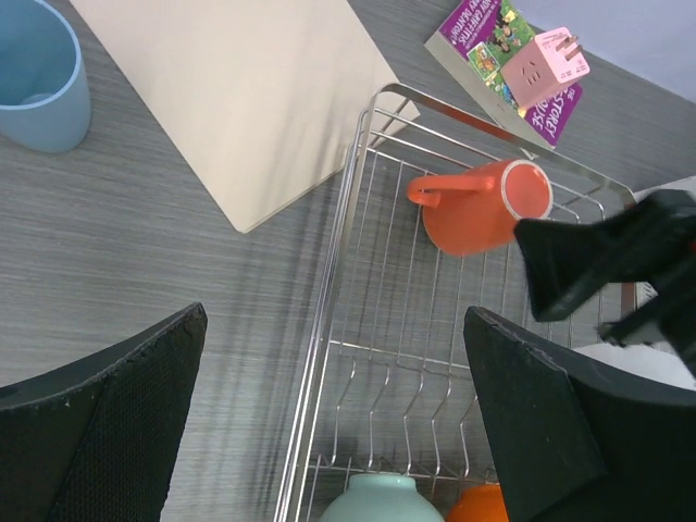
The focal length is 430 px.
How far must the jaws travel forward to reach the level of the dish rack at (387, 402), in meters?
approx. 0.082 m
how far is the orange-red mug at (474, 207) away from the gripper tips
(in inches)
approx. 10.1 in
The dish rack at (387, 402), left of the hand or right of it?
right
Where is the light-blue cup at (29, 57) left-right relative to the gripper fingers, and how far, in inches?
8.7 in to the left
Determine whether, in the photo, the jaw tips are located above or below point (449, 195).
below
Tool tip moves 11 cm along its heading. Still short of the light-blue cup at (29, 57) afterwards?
yes
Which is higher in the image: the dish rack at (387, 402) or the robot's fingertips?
the robot's fingertips
